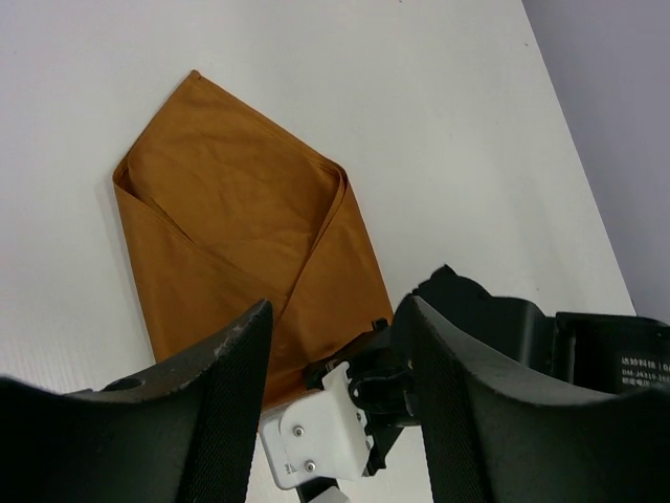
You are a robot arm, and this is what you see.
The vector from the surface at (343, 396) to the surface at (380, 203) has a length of 274 mm.
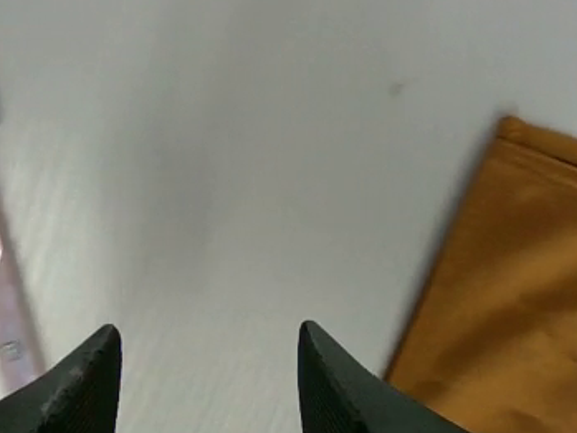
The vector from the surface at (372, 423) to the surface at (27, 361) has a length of 142 mm.
